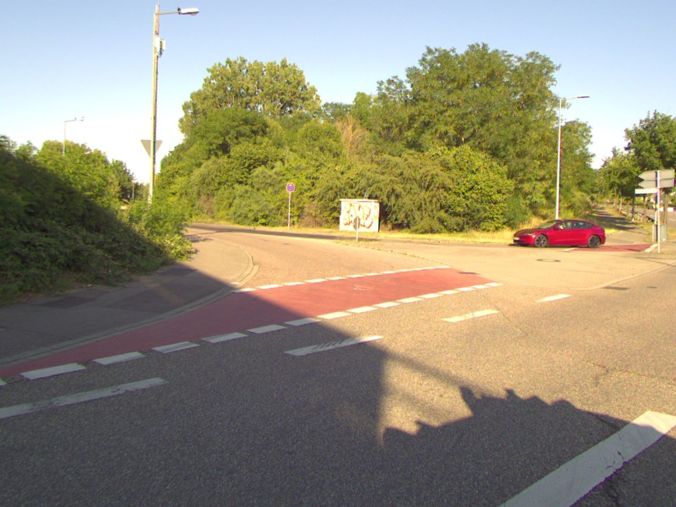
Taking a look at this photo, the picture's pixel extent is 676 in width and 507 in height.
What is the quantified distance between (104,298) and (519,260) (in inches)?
525

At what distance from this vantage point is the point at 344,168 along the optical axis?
141 ft

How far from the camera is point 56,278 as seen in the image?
9488 mm

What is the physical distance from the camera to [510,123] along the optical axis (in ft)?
131

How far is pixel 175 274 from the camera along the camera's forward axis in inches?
474

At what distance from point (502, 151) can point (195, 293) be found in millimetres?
35180

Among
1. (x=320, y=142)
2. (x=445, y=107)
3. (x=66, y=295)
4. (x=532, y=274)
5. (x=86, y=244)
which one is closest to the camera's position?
(x=66, y=295)

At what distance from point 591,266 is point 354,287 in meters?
9.20

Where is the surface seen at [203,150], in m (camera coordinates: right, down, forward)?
(-12.76, -9.36, 52.27)

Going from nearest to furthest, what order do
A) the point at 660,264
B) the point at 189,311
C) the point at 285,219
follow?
the point at 189,311 → the point at 660,264 → the point at 285,219

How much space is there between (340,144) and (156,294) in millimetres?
37459

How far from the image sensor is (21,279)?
8.64 metres

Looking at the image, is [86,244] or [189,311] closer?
[189,311]

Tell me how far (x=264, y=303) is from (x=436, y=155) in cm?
3034

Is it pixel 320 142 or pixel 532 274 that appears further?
pixel 320 142

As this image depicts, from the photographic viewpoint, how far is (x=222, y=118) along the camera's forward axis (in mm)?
48431

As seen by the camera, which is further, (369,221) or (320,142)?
(320,142)

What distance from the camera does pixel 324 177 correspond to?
38.9 meters

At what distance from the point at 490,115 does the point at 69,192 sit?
117ft

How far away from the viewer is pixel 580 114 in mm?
48859

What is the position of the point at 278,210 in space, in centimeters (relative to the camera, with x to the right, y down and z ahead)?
(-439, -306, 4145)

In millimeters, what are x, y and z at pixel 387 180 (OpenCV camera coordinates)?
(3119, -4475, 36105)

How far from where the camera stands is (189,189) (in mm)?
46060
